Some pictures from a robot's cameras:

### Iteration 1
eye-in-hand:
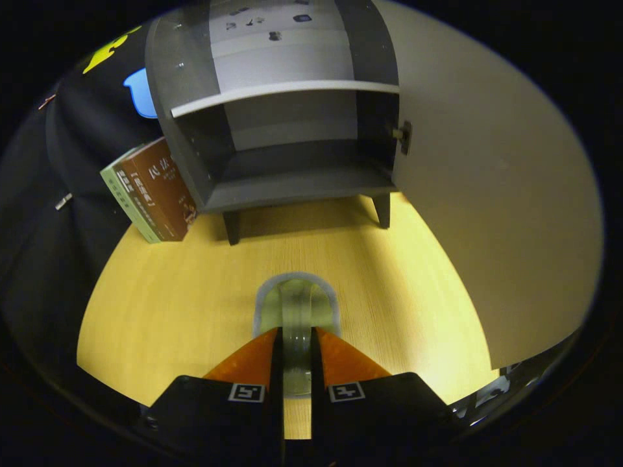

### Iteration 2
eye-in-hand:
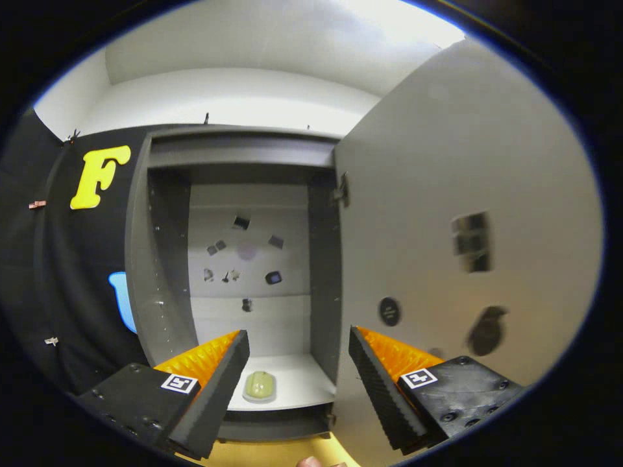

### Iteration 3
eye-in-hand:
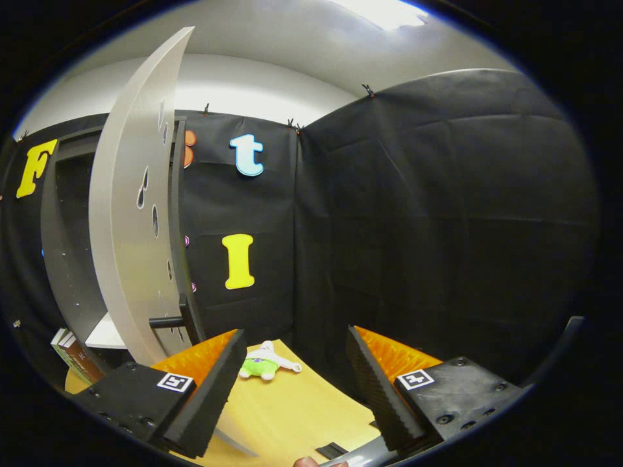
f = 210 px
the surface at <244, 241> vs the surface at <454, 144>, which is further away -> The surface at <244, 241>
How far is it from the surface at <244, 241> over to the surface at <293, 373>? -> 73.3 centimetres
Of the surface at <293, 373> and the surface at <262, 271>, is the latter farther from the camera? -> Yes
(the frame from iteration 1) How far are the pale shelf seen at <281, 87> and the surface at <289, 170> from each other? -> 20.9 centimetres
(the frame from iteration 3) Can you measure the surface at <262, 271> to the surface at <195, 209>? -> 50.8 centimetres
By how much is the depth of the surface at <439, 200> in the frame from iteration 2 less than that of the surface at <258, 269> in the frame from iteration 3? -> 91.9 centimetres
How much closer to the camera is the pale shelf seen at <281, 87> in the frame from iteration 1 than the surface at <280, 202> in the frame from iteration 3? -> 92.1 centimetres
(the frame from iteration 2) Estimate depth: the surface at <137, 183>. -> 24.9 centimetres
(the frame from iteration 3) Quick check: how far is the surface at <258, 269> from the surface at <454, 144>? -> 108.1 centimetres
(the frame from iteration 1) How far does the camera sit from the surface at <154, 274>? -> 37.3 centimetres
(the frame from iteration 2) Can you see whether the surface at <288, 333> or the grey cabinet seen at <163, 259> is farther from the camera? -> The surface at <288, 333>
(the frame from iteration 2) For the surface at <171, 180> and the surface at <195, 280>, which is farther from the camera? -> The surface at <195, 280>
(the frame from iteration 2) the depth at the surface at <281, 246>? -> 60.0 centimetres
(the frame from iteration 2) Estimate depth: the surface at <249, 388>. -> 34.9 centimetres
